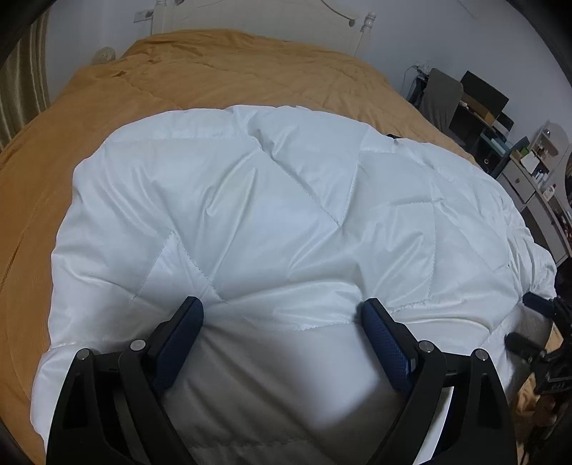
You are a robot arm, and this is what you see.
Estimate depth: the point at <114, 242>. 103mm
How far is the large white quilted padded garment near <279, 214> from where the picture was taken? 125mm
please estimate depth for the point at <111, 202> 110mm
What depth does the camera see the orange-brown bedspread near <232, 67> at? 520mm
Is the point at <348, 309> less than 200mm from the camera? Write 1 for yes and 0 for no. 1
